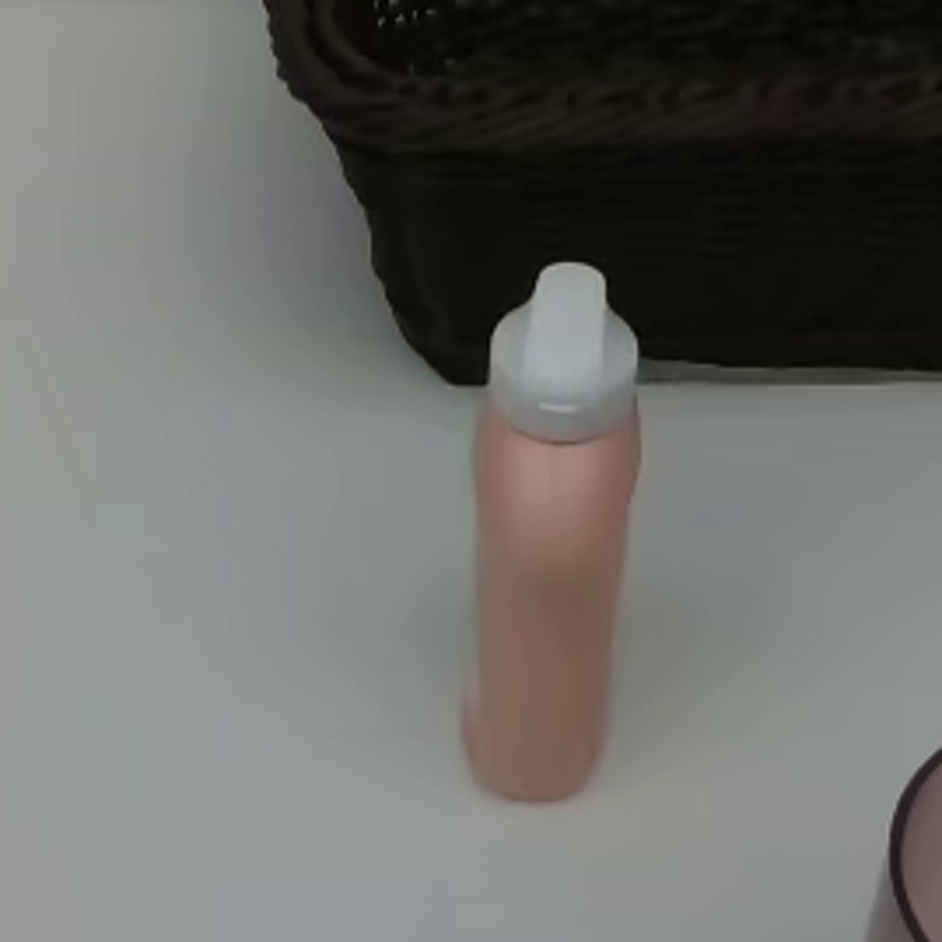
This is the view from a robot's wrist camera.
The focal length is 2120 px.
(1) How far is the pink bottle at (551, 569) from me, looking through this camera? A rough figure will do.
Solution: around 41 cm
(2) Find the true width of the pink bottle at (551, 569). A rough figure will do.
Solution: around 3 cm
